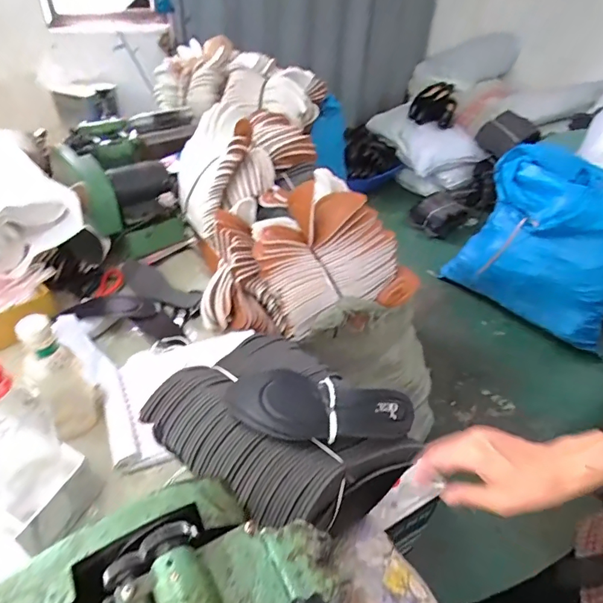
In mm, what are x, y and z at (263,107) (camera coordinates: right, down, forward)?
(-111, -573, 1288)

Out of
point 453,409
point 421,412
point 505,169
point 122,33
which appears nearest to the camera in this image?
point 421,412

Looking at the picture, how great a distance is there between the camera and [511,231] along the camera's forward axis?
181.1cm

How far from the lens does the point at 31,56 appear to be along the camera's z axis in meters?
2.127

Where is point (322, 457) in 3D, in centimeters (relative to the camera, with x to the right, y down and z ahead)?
(2.6, 19.8, 55.2)

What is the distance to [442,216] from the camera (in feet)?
8.036

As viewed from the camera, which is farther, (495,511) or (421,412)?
(421,412)

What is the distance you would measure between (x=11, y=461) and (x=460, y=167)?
8.558 feet

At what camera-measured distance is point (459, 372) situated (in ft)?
5.549

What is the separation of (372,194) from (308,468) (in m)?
2.527

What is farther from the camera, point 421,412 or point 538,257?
point 538,257

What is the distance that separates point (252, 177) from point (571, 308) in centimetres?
137.4

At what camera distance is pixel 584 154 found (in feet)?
6.144

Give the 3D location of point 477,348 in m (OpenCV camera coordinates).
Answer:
(0.724, 0.195, 1.795)

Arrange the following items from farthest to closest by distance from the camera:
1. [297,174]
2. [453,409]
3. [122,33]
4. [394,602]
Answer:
1. [122,33]
2. [453,409]
3. [297,174]
4. [394,602]

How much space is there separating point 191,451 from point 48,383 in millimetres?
245

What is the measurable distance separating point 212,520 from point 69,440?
0.401 meters

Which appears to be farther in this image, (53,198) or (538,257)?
(538,257)

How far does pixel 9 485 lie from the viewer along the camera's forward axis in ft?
1.811

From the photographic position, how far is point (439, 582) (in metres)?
1.025

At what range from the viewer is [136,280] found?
101.6cm

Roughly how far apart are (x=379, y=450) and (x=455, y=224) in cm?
212.0

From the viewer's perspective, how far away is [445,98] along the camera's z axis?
2.460 metres
